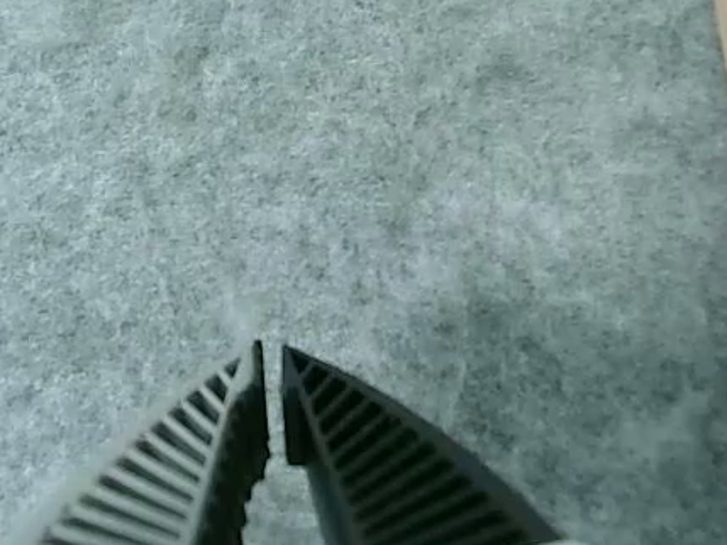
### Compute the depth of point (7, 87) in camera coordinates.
roughly 22.8 cm

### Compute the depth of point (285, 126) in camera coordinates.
roughly 19.2 cm

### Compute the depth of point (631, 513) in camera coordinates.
roughly 14.4 cm

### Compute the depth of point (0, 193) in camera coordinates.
roughly 21.7 cm

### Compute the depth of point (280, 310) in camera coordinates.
roughly 17.9 cm

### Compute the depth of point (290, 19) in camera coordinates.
roughly 20.1 cm

